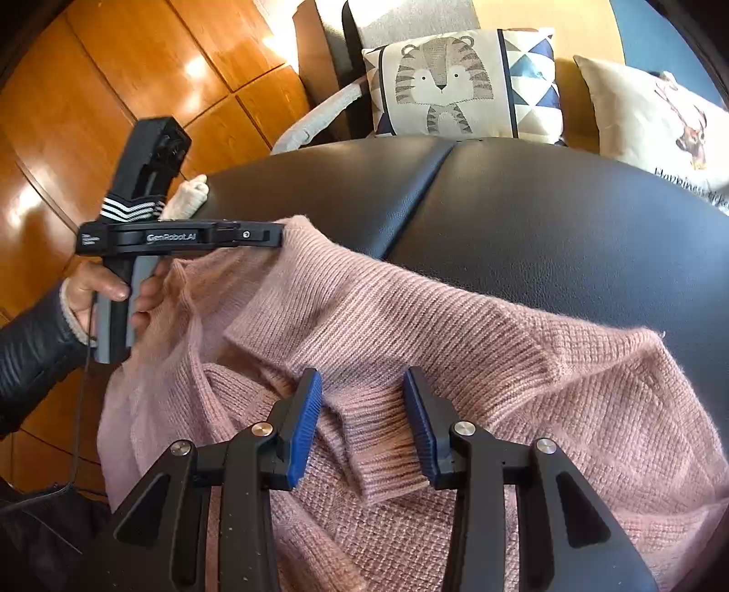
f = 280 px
> Compare the depth of pixel [351, 248] and pixel [315, 301]. Which is farther?
[a] pixel [351, 248] [b] pixel [315, 301]
[a] pixel [351, 248]
> does the black leather seat near [547, 217] sit further than 130 millimeters away from the lens
[a] Yes [b] No
[a] Yes
> I'm trying to figure out how much farther back pixel [248, 176] is than pixel [287, 195]. Any idea?
[a] 125 millimeters [b] 77 millimeters
[a] 125 millimeters
> In this picture, how far from the camera is pixel [348, 265]?
[a] 97 millimeters [b] 62 millimeters [c] 153 millimeters
[c] 153 millimeters
> Which is closer to where the photo was taken from, pixel [542, 103] or pixel [430, 418]?
[a] pixel [430, 418] [b] pixel [542, 103]
[a] pixel [430, 418]
